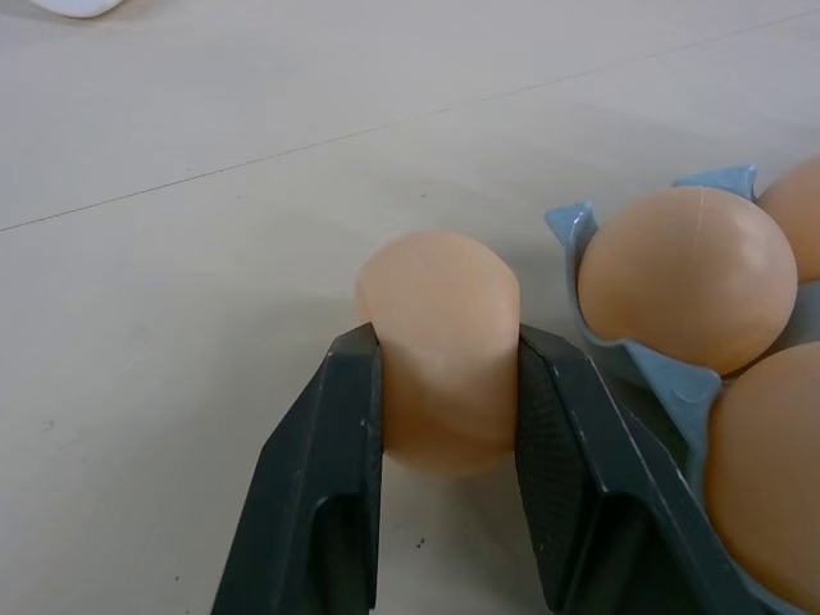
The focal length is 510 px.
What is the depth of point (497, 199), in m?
0.164
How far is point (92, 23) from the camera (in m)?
0.227
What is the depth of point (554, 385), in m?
0.077
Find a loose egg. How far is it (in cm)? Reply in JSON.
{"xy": [438, 346], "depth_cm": 8.6}
